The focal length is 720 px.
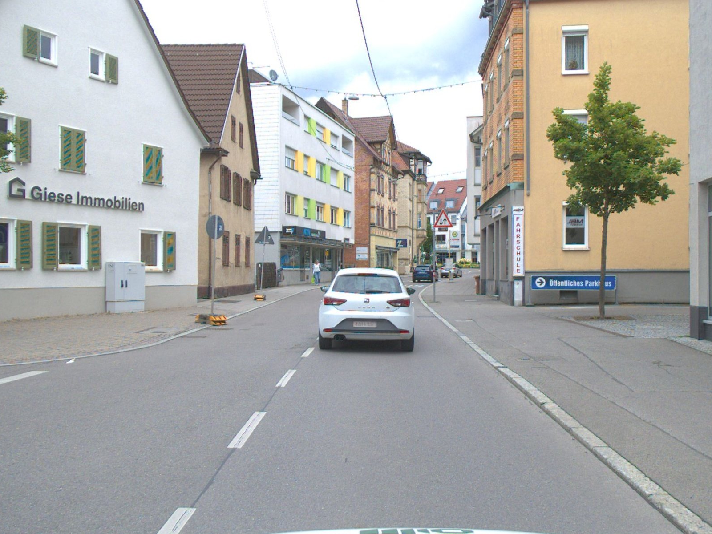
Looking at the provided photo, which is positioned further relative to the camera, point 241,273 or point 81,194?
point 241,273

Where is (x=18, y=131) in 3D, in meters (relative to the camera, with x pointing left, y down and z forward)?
(8.46, -3.26, 18.31)

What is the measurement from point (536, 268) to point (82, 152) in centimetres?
1598

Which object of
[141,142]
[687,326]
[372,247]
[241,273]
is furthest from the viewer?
[372,247]

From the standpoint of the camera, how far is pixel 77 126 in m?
19.9

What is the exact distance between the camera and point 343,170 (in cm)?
6191

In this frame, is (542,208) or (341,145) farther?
(341,145)

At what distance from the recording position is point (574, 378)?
373 inches

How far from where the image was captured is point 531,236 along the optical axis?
1049 inches

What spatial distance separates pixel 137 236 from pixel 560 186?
593 inches

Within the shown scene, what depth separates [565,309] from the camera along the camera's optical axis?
22918 millimetres

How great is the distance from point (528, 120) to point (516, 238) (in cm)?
421

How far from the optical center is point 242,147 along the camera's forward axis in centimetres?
3488

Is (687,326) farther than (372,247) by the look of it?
No

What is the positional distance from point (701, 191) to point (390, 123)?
63.8 meters

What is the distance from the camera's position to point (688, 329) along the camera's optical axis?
1581 cm

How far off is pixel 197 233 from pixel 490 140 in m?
15.8

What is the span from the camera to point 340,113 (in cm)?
7607

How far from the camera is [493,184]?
3255 cm

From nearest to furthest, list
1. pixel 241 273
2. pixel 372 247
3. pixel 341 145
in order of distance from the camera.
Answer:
pixel 241 273 → pixel 341 145 → pixel 372 247

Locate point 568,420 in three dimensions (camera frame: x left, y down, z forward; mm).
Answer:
(-2117, 1460, 7113)

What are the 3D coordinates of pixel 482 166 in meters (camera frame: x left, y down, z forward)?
(-7.21, -5.47, 40.75)

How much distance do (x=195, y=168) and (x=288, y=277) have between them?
83.3 ft
